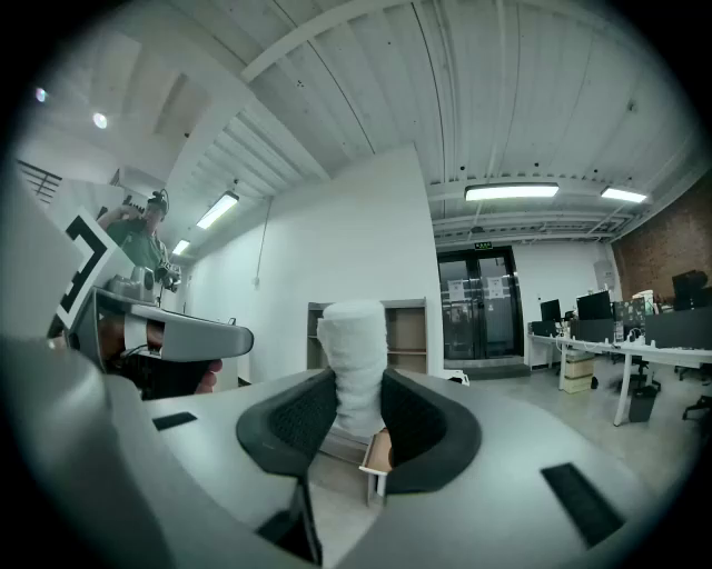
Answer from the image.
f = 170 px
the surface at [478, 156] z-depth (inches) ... 54.5
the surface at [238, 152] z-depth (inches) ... 50.2
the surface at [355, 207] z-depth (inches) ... 57.3
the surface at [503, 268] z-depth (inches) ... 120.5
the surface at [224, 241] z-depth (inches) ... 100.2
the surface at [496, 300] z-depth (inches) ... 119.7
